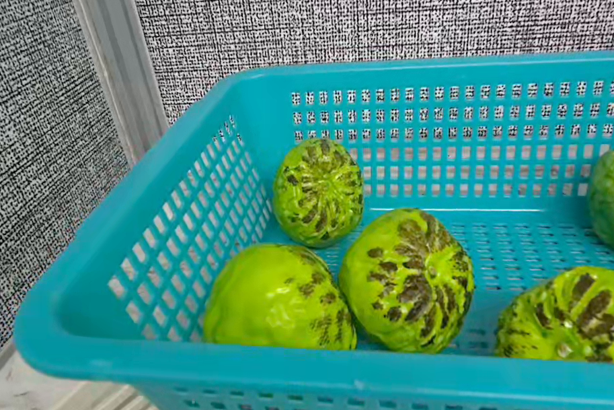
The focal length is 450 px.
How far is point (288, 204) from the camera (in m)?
0.295
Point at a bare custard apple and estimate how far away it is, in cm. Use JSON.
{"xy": [321, 180], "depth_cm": 29.2}
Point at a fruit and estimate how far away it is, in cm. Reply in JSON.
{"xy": [406, 279], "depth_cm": 21.2}
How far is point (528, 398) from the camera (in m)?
0.113
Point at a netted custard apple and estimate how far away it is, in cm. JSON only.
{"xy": [276, 303], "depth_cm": 19.5}
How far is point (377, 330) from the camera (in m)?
0.216
